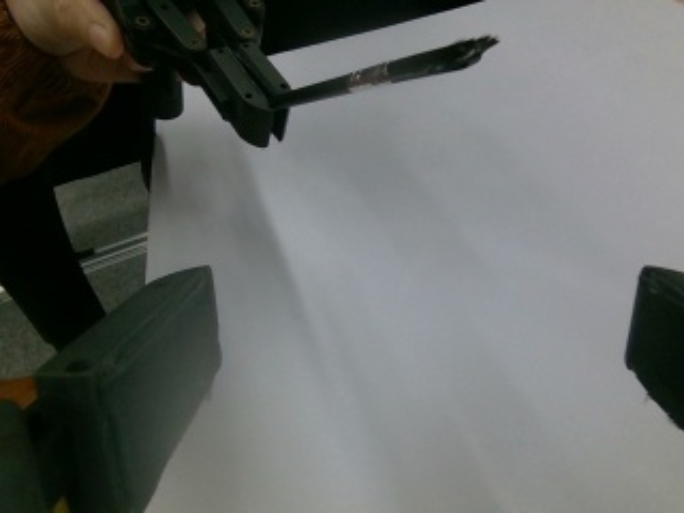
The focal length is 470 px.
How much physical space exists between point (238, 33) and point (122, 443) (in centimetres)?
20.0

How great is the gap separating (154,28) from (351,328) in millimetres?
162

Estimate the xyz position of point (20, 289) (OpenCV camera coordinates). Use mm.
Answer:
(-295, 30, 452)

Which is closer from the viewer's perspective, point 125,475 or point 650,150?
point 125,475

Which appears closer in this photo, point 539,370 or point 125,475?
point 125,475

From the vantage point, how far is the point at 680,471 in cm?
15.9

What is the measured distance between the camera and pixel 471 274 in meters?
0.241

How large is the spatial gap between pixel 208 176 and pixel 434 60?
26.7 centimetres

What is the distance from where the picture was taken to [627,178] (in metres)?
0.267

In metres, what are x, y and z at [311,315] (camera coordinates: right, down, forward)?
(-0.015, 0.031, 0.245)

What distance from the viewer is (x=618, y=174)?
27.1 centimetres

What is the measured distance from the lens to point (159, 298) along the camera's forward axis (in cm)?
8.1

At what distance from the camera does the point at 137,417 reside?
0.220ft

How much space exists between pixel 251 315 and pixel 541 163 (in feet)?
0.671

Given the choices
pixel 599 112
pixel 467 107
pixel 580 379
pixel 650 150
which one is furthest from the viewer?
pixel 467 107

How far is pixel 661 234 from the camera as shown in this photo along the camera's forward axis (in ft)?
0.765

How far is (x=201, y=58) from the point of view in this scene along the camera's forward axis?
0.671ft

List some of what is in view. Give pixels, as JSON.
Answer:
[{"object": "brush", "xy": [390, 69]}]
